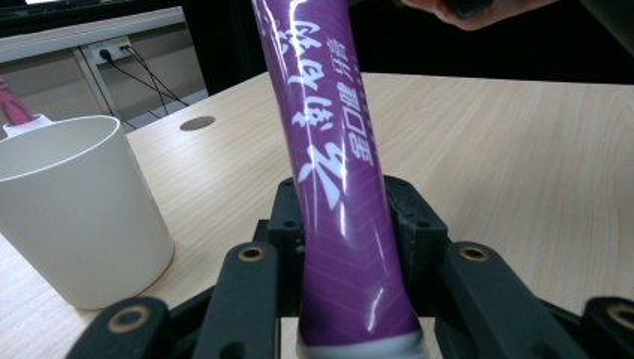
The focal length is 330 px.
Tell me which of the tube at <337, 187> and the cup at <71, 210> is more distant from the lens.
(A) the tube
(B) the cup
(B) the cup

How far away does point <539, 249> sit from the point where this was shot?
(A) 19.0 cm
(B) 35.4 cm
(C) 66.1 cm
(A) 19.0 cm

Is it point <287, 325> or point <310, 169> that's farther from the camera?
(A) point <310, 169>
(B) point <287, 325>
(B) point <287, 325>

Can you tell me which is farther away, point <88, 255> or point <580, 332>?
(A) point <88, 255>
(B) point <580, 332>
(A) point <88, 255>

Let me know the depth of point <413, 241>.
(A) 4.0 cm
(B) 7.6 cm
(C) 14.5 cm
(B) 7.6 cm

